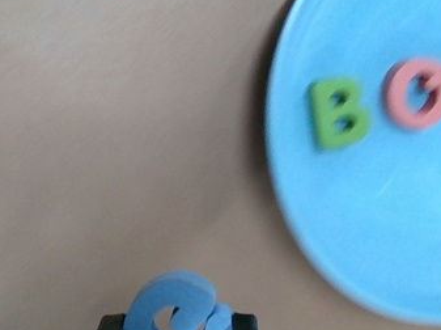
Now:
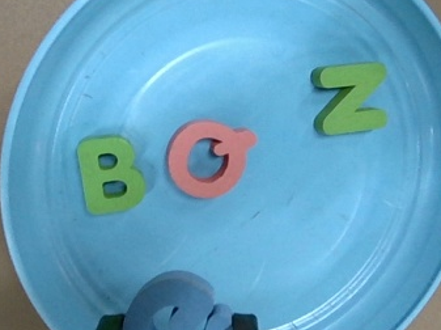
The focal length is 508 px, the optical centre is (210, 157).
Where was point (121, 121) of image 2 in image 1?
[344, 62]
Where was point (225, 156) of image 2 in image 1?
[433, 91]
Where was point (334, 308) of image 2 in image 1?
out of view
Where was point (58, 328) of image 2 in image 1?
[311, 251]
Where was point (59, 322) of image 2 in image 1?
[310, 247]
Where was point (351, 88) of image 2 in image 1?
out of view
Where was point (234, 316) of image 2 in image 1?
on the gripper
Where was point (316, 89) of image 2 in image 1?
out of view
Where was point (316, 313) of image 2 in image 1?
out of view
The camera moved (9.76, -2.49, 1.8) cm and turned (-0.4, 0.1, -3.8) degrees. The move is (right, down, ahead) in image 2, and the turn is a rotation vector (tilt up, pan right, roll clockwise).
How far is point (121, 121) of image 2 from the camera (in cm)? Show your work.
In image 1: (344, 62)
Lens distortion: small
Corrected for the turn = (344, 62) rotated by (0.4, -0.1, 3.8) degrees = (349, 67)
Parallax in x = 349 − 121 = 228 px
Pixels from centre = 349 − 210 = 139 px
Depth = (focal length × move right − pixels from centre × move ahead) ÷ parallax = (508 × 9.76 − 139 × 1.8) ÷ 228 = (4958.08 − 250.2) ÷ 228 = 4707.88 ÷ 228 = 20.6 cm
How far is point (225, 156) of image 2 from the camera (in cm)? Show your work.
In image 1: (433, 91)
Lens distortion: small
Corrected for the turn = (433, 91) rotated by (0.4, -0.1, 3.8) degrees = (436, 102)
Parallax in x = 436 − 225 = 211 px
Pixels from centre = 436 − 210 = 226 px
Depth = (focal length × move right − pixels from centre × move ahead) ÷ parallax = (508 × 9.76 − 226 × 1.8) ÷ 211 = (4958.08 − 406.8) ÷ 211 = 4551.28 ÷ 211 = 21.6 cm
